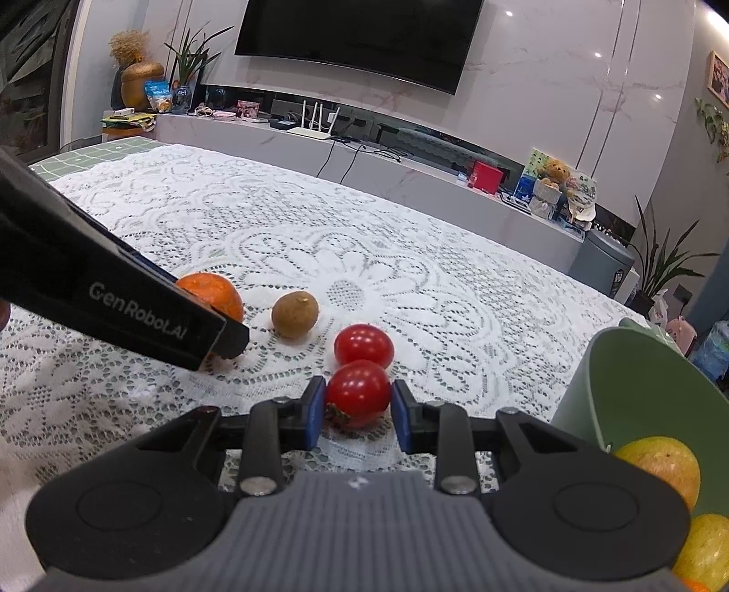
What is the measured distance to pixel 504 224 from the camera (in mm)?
1386

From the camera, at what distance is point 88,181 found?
1.046 feet

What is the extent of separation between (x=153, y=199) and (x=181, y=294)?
0.31m

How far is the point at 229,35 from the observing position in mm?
1421

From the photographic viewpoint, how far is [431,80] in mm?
1296

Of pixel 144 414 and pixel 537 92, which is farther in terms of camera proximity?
pixel 537 92

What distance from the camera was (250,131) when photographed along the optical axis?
4.837 ft

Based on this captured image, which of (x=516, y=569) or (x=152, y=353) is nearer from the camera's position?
(x=516, y=569)

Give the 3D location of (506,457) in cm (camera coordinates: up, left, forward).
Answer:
(-3.6, -3.5, 7.1)

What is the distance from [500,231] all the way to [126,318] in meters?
1.54

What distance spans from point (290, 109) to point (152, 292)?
1.88m

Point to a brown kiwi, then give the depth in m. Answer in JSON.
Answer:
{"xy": [295, 314], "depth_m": 0.188}

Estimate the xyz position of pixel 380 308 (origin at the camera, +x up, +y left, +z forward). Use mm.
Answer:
(-1, -15, 248)

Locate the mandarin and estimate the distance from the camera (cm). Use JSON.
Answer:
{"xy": [214, 294], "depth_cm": 15.6}

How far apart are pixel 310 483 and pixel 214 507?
0.058 feet

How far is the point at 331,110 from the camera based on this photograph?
152.9cm

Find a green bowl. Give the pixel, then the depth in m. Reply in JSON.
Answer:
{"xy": [611, 401], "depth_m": 0.154}

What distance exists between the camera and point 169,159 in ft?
1.45

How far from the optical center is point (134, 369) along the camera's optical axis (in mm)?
145

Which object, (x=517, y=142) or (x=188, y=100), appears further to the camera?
(x=188, y=100)
